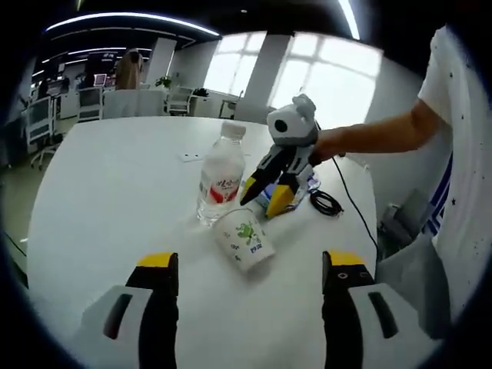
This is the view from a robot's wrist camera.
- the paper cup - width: 6.1 cm
